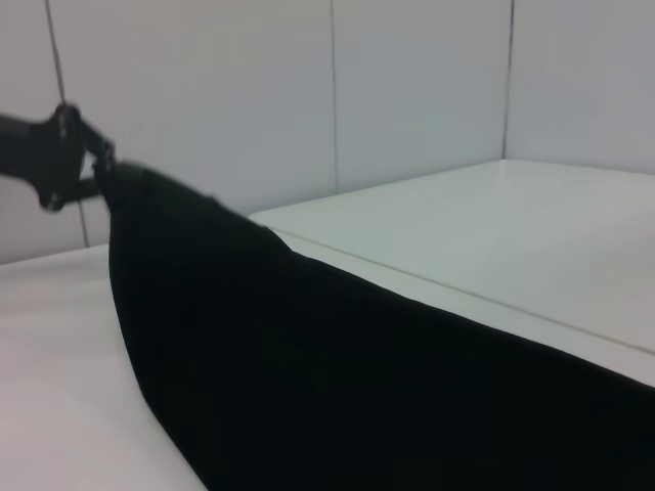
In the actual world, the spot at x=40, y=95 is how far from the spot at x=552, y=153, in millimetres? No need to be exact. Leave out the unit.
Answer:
841
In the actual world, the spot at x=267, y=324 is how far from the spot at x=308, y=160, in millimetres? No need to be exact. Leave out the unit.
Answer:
491
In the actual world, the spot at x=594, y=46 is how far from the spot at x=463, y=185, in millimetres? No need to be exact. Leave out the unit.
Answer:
316
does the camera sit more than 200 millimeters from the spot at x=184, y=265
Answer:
Yep.
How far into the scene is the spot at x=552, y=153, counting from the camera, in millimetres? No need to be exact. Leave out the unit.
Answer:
1130
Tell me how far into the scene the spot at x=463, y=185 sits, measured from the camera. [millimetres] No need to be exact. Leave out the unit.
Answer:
1000
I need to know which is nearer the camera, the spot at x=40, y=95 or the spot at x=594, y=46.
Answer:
spot at x=40, y=95
